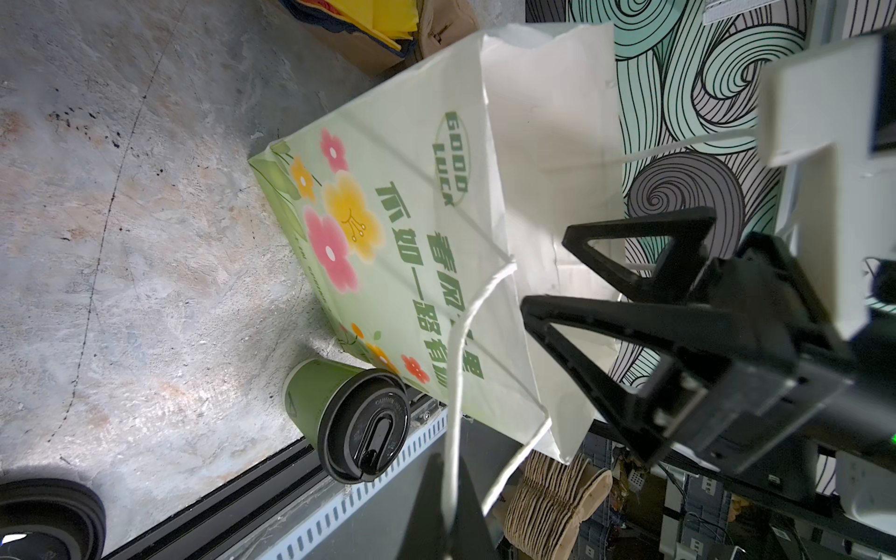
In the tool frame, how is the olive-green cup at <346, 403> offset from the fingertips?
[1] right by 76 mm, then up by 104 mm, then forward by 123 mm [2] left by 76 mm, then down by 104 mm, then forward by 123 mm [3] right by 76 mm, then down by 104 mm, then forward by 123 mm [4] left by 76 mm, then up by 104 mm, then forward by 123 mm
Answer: [2] left by 76 mm, then down by 104 mm, then forward by 123 mm
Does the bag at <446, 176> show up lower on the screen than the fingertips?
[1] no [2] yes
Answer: [1] no
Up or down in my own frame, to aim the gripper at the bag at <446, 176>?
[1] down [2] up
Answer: [2] up
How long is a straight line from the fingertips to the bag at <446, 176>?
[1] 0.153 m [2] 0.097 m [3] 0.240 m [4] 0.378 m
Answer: [2] 0.097 m
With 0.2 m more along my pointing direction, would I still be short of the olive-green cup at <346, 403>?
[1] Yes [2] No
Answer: [2] No
